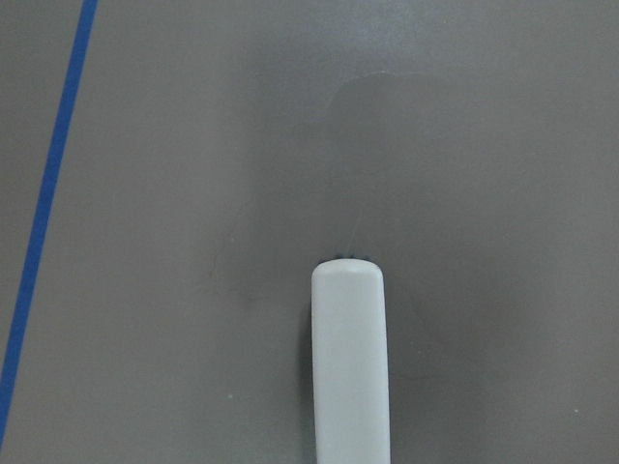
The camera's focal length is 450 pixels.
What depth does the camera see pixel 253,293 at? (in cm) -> 29.3cm
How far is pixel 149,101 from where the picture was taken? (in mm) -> 300mm
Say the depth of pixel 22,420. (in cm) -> 29.3cm
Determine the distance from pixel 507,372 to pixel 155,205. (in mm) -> 253mm
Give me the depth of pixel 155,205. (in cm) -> 29.7cm
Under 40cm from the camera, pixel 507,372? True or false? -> True
